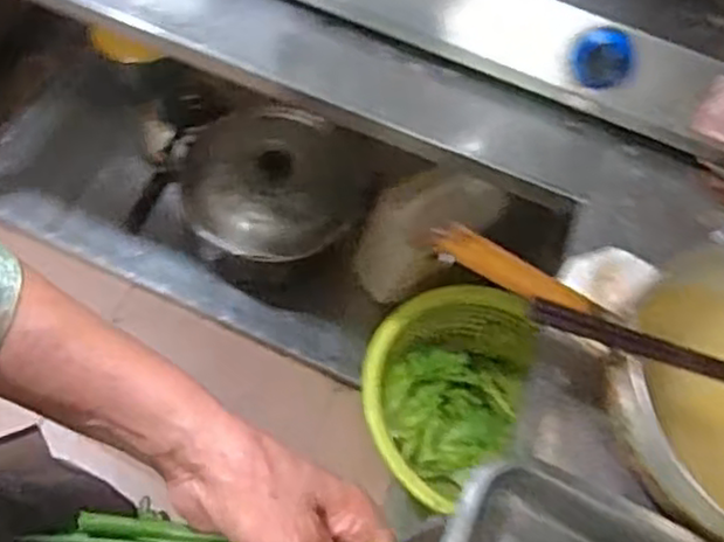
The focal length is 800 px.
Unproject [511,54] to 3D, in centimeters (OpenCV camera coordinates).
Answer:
(14.8, -22.0, 81.0)

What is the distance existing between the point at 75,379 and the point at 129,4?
580 mm

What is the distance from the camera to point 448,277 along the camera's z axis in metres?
1.306

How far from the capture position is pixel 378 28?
0.831 metres

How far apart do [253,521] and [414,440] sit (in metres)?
0.920

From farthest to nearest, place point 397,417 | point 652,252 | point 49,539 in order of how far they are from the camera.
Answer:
point 397,417 → point 652,252 → point 49,539

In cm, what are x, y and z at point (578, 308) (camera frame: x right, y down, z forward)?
(16.1, 2.6, 64.0)

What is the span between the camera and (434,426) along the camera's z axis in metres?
1.270

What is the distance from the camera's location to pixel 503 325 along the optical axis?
1.311 meters

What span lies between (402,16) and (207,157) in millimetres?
584

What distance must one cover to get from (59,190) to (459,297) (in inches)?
29.98

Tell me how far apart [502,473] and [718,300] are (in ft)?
0.903

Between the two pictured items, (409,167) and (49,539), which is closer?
(49,539)

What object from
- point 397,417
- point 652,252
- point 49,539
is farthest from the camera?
point 397,417

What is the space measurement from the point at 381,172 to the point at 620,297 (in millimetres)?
638

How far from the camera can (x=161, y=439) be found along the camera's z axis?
356mm

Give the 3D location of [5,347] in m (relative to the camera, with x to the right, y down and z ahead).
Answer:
(-0.156, 0.033, 0.338)

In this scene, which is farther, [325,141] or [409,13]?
[325,141]

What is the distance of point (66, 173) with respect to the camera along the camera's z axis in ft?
4.775

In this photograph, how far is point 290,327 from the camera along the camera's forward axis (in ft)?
4.498

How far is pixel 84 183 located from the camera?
145.0 cm

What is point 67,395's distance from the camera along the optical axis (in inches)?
13.83
